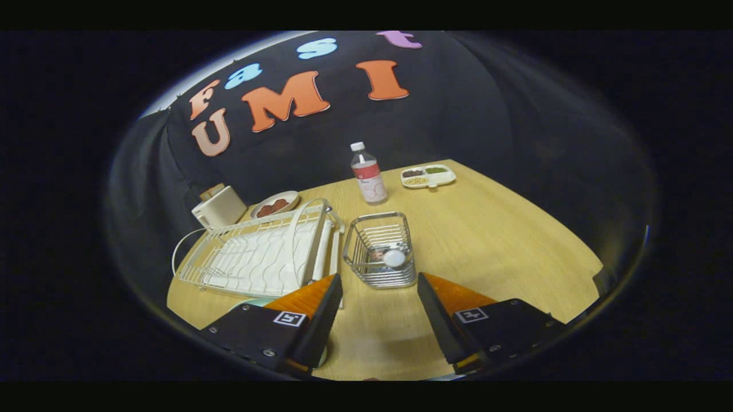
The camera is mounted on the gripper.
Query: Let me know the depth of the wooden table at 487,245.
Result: Approx. 0.282 m
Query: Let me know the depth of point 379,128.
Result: Approx. 0.613 m
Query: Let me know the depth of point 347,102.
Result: Approx. 0.558 m
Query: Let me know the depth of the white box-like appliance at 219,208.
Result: Approx. 0.520 m
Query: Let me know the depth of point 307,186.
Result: Approx. 0.728 m
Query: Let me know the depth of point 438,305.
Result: Approx. 0.090 m
